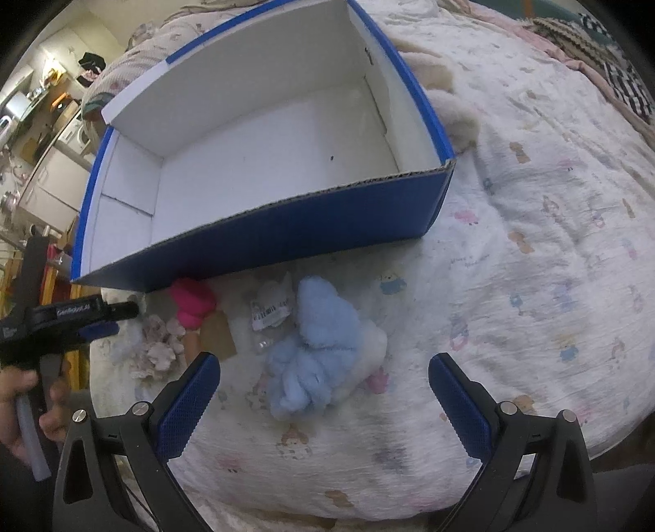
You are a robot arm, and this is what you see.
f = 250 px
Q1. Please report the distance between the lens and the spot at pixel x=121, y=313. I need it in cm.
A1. About 20 cm from the camera.

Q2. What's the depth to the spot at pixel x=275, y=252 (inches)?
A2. Close to 7 in.

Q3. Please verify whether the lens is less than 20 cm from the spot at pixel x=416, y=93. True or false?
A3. True

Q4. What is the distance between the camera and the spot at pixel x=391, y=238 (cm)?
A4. The spot at pixel x=391, y=238 sits about 19 cm away.

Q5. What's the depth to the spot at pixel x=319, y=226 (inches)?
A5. 5 in.

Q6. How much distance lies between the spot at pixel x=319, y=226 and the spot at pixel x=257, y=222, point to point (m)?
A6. About 0.04 m.

